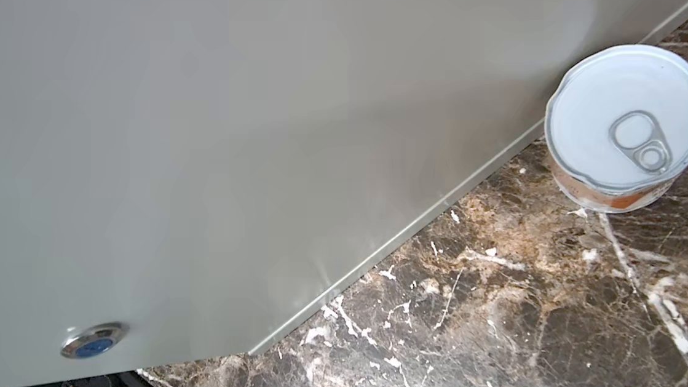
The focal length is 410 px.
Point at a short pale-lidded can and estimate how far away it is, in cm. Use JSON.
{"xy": [631, 106], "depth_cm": 21.6}
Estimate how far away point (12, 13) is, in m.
0.09
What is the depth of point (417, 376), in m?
0.30
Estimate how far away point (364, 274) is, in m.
0.33
